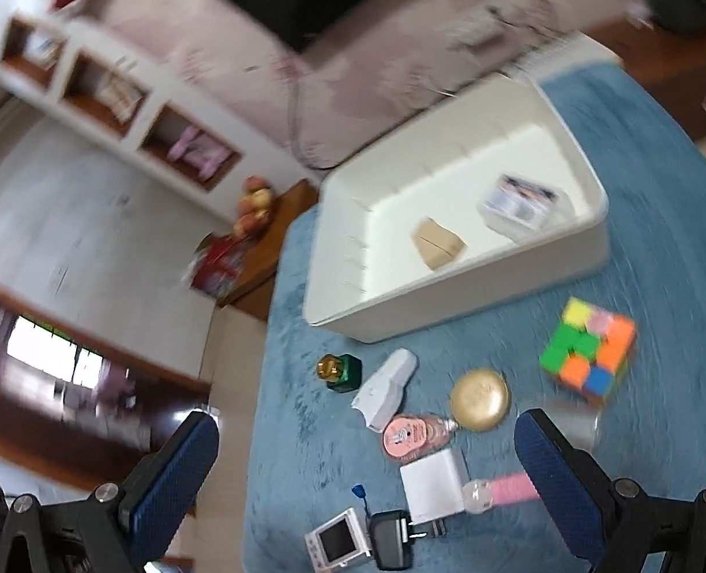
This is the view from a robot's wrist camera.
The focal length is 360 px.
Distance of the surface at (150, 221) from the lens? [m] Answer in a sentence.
It's about 2.23m away.
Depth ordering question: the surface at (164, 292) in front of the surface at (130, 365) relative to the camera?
No.
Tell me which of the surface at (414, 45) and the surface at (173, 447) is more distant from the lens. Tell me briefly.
Probably the surface at (414, 45).
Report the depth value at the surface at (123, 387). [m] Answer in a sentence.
It's about 2.22m away.
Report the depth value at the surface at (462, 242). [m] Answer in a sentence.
The surface at (462, 242) sits about 0.37m away.
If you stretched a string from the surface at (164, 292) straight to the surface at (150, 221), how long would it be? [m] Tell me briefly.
Roughly 0.54m.
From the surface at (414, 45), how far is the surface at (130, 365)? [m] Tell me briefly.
Close to 2.18m.
